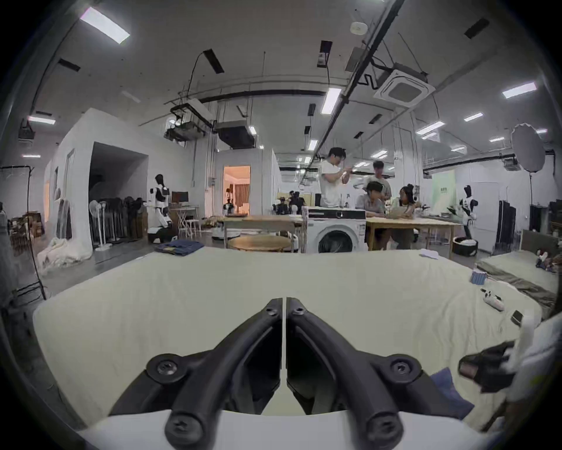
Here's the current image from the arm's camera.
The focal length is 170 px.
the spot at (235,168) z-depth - 6.34 metres.
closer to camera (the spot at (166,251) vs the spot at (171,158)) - The spot at (166,251).
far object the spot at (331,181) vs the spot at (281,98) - The spot at (281,98).
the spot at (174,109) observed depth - 3.26 metres.
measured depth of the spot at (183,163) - 5.08 metres.
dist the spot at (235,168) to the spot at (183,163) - 2.08 metres.
